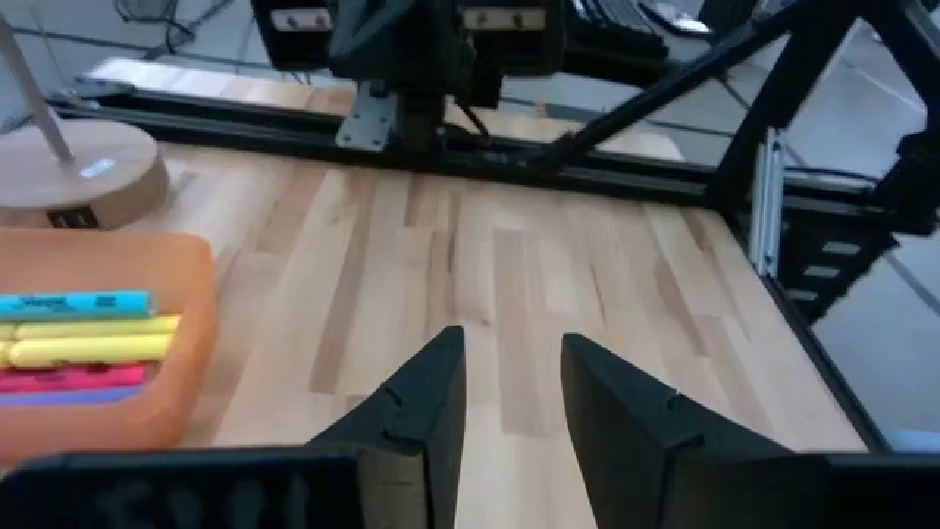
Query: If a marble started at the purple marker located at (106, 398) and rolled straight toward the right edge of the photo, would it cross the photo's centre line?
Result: Yes.
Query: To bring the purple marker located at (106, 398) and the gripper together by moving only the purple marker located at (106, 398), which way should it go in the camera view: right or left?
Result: Right.
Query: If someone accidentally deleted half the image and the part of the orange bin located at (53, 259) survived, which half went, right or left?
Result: Right.
